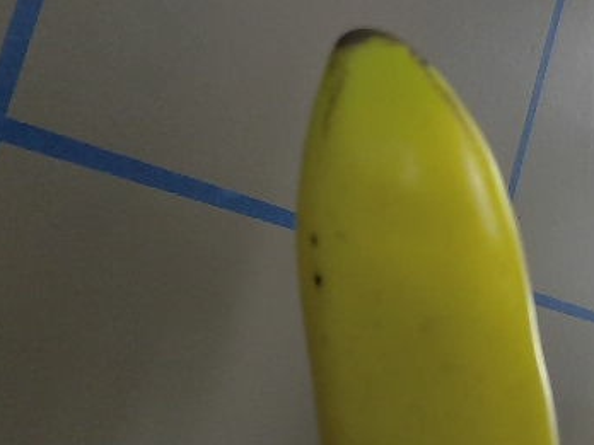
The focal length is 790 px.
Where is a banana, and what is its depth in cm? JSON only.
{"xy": [434, 408], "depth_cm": 11.2}
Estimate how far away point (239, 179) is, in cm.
41.0
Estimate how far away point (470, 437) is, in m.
0.11
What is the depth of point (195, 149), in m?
0.39
